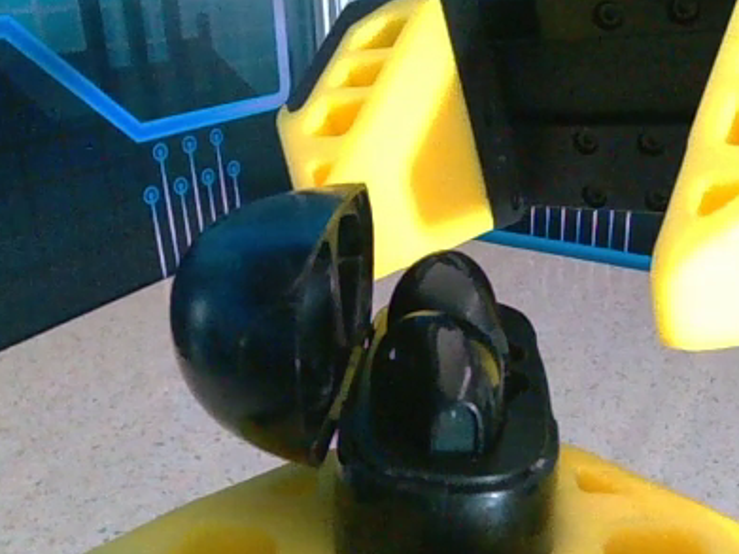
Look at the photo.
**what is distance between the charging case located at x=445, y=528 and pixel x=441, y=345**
~1.5 cm

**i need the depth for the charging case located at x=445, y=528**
~5.9 cm

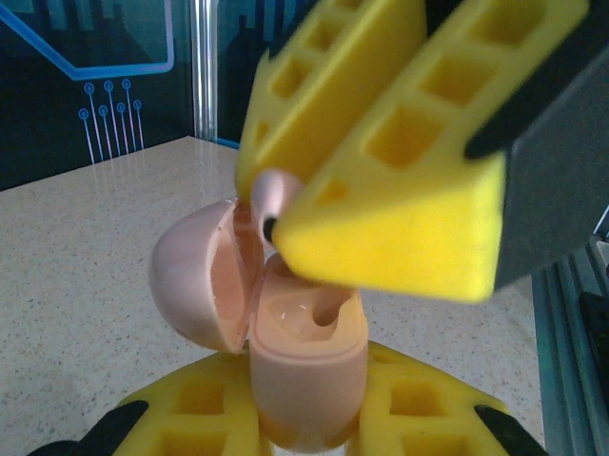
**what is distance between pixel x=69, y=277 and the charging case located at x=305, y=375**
~41.3 cm

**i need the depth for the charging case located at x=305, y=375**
~5.4 cm

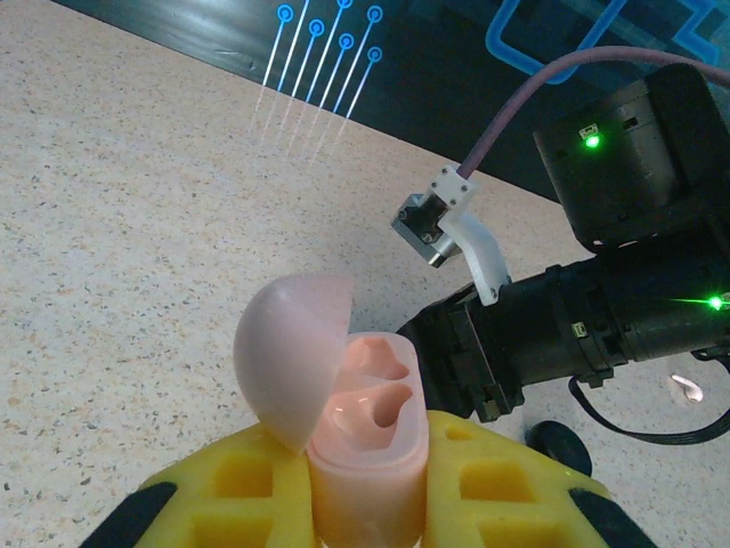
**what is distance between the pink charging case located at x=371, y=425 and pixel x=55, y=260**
~27.3 cm

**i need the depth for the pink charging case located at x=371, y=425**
~7.3 cm

